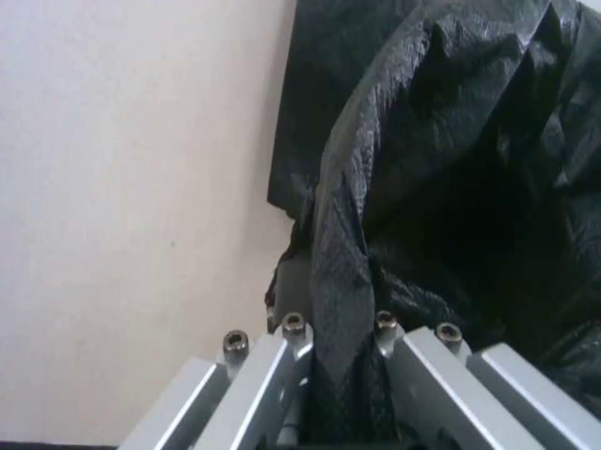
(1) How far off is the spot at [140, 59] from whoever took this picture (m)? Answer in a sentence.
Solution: The camera sees the spot at [140, 59] at a depth of 0.329 m.
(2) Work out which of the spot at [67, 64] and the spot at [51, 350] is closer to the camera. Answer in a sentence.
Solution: In the depth comparison of the spot at [67, 64] and the spot at [51, 350], the closer one is the spot at [67, 64].
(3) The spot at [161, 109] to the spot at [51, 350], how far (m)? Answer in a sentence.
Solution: The estimated distance from the spot at [51, 350] to the spot at [161, 109] is 0.304 m.
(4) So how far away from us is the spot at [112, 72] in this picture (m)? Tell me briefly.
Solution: The spot at [112, 72] is at a depth of 0.328 m.
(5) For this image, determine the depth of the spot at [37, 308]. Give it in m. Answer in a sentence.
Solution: Along the camera's viewing axis, the spot at [37, 308] is 0.399 m out.
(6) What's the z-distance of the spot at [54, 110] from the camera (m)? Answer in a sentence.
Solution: The camera sees the spot at [54, 110] at a depth of 0.327 m.
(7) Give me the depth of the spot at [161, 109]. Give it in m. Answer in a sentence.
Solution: The estimated depth of the spot at [161, 109] from the camera is 0.355 m.
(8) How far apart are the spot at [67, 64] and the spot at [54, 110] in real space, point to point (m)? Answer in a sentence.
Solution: The distance of the spot at [67, 64] from the spot at [54, 110] is about 0.043 m.
